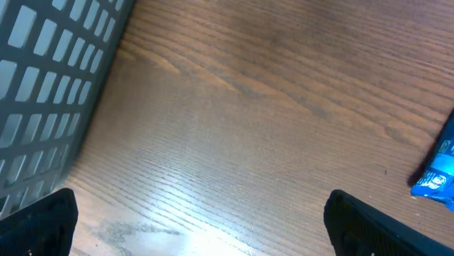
how far left-right is the blue packet relative to the hand
(in m)
Answer: 0.242 meters right
how far is the blue packet in front of gripper along the direction its pointing
(in m)
Answer: 0.135 meters
